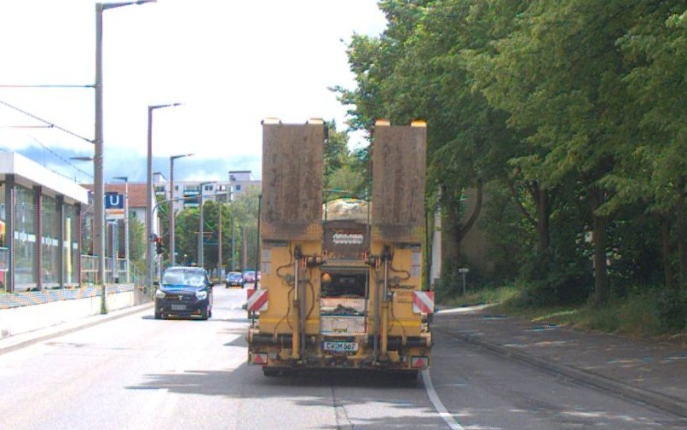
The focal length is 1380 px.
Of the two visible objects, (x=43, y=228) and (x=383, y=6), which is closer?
(x=43, y=228)

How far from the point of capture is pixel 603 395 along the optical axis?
18.2 m

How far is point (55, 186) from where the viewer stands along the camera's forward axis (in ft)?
110

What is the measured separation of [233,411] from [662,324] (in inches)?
615

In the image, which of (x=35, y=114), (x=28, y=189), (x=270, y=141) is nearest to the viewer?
(x=270, y=141)

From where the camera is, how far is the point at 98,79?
44.3 metres

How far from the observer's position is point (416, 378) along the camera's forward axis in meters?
20.4

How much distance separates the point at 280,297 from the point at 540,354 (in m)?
8.36

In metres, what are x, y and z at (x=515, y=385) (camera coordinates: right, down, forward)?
(2.45, 2.31, 19.57)

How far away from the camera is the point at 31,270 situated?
31.7 m

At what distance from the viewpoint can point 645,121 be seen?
20285 millimetres

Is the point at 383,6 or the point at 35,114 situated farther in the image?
the point at 383,6

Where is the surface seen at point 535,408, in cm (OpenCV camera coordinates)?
(227, 218, 1626)

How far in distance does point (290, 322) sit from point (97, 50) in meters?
27.5

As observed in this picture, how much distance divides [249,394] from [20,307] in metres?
12.5

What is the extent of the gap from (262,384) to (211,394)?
1.60m

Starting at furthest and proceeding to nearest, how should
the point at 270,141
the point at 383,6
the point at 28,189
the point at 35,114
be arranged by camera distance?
the point at 383,6, the point at 35,114, the point at 28,189, the point at 270,141

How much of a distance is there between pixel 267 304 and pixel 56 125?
2748cm

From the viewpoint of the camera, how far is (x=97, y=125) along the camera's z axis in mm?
44225

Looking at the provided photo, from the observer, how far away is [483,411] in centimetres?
1564

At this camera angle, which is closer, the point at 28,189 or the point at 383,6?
the point at 28,189

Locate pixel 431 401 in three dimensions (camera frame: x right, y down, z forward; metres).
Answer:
(1.09, 2.18, 16.88)

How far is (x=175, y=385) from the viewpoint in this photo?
18.4 meters
